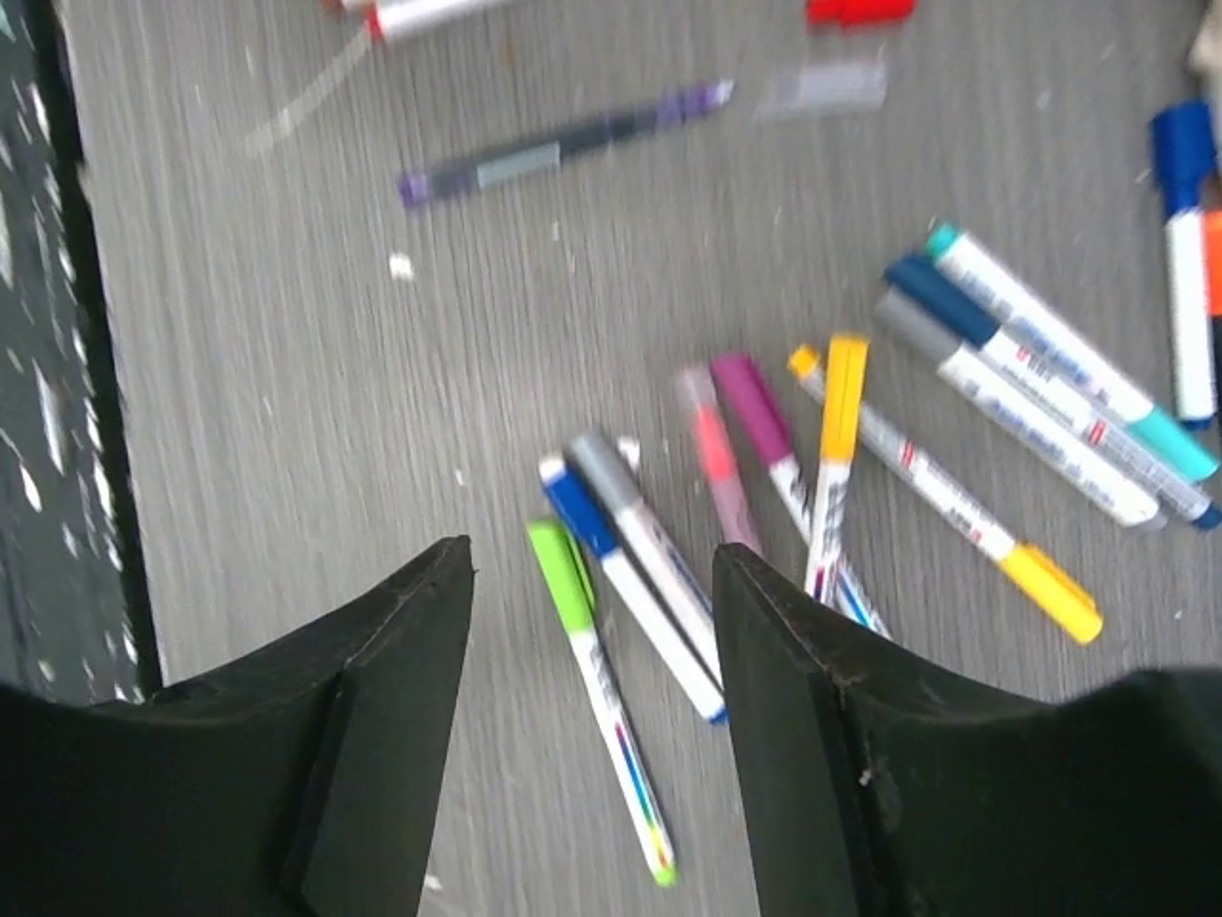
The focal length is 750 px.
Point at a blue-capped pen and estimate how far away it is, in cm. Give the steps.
Location: (566, 491)
Edges: (543, 458), (718, 720)
Size in the image = sqrt((718 - 543)^2 + (720 - 458)^2) = 315 px
True size: about 11.2 cm
Distance from the camera = focal length * true size / size in the image = 750 * 11.2 / 315 = 26.7 cm
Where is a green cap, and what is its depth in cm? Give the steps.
Location: (558, 553)
Edges: (546, 521), (585, 628)
Size in the image = sqrt((585 - 546)^2 + (628 - 521)^2) = 114 px
True size: about 4.1 cm
Distance from the camera = focal length * true size / size in the image = 750 * 4.1 / 114 = 27.0 cm
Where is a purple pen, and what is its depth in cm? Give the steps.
Location: (531, 153)
Edges: (401, 195), (730, 95)
Size in the image = sqrt((730 - 401)^2 + (195 - 95)^2) = 344 px
True size: about 12.1 cm
Distance from the camera = focal length * true size / size in the image = 750 * 12.1 / 344 = 26.4 cm
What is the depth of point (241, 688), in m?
0.074
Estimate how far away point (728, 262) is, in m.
0.263
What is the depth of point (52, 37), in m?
0.276
